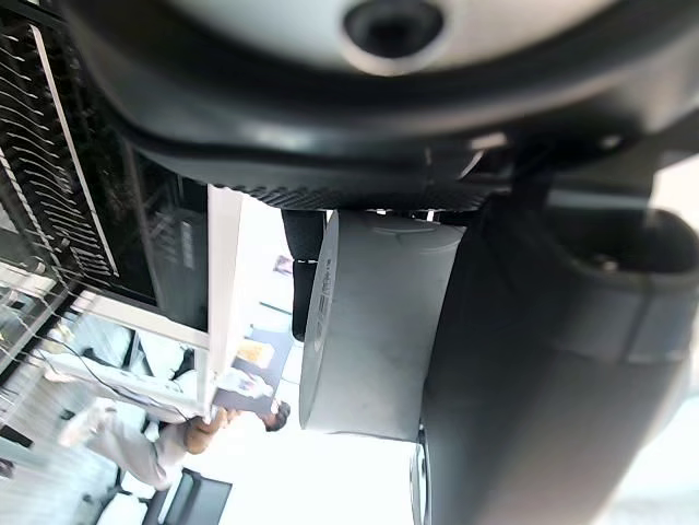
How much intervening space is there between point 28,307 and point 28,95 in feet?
1.393

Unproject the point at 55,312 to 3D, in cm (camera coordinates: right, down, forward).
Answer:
(-58.9, 6.2, 61.4)

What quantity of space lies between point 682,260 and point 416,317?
1.82 inches

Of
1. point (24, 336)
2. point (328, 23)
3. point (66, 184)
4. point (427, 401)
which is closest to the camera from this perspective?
point (328, 23)

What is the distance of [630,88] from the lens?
37 millimetres

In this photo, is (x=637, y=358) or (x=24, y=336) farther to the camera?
(x=24, y=336)

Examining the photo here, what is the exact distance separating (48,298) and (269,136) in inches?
32.48

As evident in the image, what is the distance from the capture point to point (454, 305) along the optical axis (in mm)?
63

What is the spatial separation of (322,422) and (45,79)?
0.496 metres

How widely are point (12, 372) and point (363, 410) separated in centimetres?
76.2

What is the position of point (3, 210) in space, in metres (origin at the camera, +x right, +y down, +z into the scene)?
(-0.571, -0.109, 0.501)

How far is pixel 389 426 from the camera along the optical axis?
80 millimetres

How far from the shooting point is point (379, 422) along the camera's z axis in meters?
0.080

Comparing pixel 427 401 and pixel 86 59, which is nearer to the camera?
pixel 86 59

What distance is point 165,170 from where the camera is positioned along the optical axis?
1.326 feet

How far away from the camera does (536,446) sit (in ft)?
0.147

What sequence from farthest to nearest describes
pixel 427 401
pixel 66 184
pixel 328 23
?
1. pixel 66 184
2. pixel 427 401
3. pixel 328 23

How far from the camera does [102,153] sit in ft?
1.357

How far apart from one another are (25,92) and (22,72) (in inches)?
1.04

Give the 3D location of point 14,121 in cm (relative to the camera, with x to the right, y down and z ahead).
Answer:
(-42.7, -19.2, 38.3)

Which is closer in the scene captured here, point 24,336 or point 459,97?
point 459,97

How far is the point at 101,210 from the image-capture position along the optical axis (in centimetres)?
50.2

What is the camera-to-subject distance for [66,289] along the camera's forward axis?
2.109 ft
